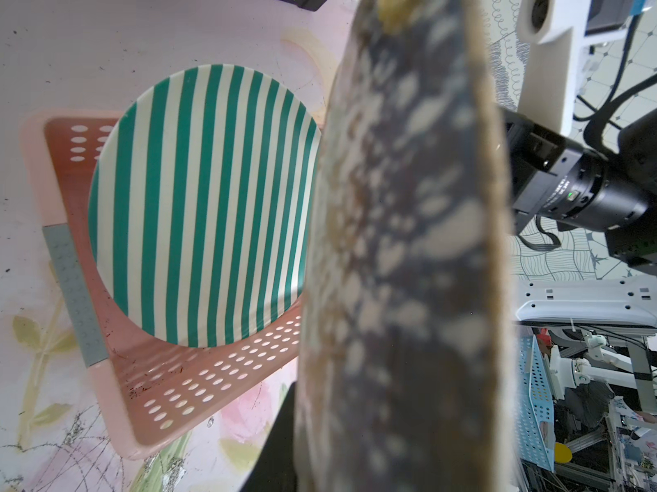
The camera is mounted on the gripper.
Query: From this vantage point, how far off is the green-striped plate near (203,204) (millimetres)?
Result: 236 mm
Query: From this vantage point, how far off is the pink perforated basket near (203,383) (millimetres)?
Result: 233 mm
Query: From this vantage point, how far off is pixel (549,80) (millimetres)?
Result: 191 mm
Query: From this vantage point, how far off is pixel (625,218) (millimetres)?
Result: 216 mm
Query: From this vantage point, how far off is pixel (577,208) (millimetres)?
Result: 210 mm
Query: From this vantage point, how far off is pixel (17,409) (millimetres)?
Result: 194 mm
